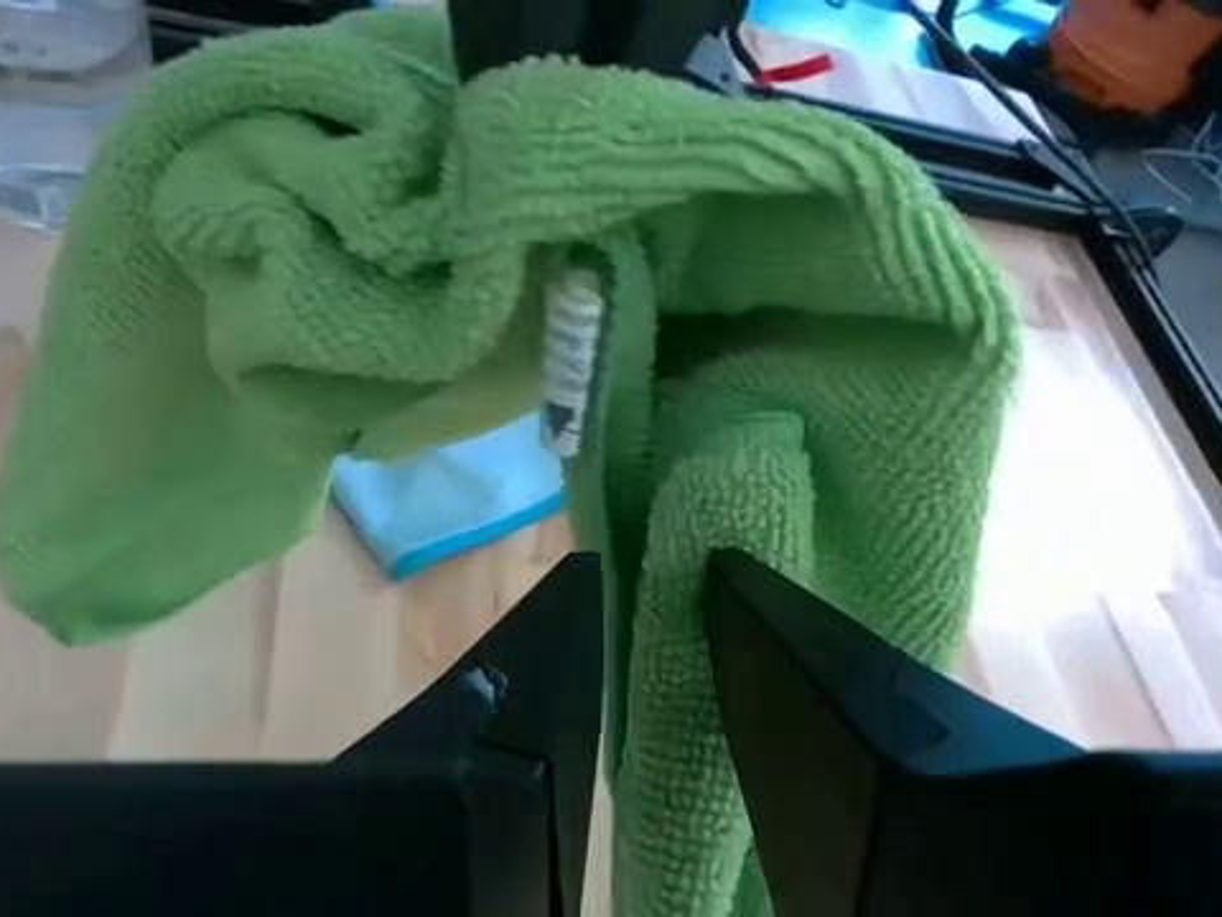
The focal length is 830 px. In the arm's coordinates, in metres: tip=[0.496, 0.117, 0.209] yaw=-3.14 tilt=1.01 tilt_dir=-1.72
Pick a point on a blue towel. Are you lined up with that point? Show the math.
Blue towel: pixel (434, 505)
Where the gripper would land, going straight down: (677, 598)
Error right in the image ≈ -0.031 m
Error up in the image ≈ 0.135 m
Image right, in the arm's axes = (cos(yaw), sin(yaw)) = (cos(-3.14), sin(-3.14)) = (-1.000, -0.002)
Image up, in the arm's axes = (-sin(yaw), cos(yaw)) = (0.002, -1.000)
Move = error right × image right + error up × image up = -0.031 × (-1.000, -0.002) + 0.135 × (0.002, -1.000) = (0.031, -0.135) m
New position = tip + move = (0.496, 0.117) + (0.031, -0.135) = (0.527, -0.018) m
Distance to move = √(0.031² + (-0.135)²) = 0.139 m
Lined up (within 0.02 m)? 0.139 ≥ 0.02, so no
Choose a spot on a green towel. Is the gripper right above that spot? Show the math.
Green towel: pixel (337, 207)
Where the gripper would land, going straight down: (677, 598)
Error right in the image ≈ -0.050 m
Error up in the image ≈ 0.036 m
Image right, in the arm's axes = (cos(yaw), sin(yaw)) = (cos(-3.14), sin(-3.14)) = (-1.000, -0.002)
Image up, in the arm's axes = (-sin(yaw), cos(yaw)) = (0.002, -1.000)
Move = error right × image right + error up × image up = -0.050 × (-1.000, -0.002) + 0.036 × (0.002, -1.000) = (0.050, -0.036) m
New position = tip + move = (0.496, 0.117) + (0.050, -0.036) = (0.546, 0.081) m
Distance to move = √(0.050² + (-0.036)²) = 0.062 m
Lined up (within 0.02 m)? 0.062 ≥ 0.02, so no
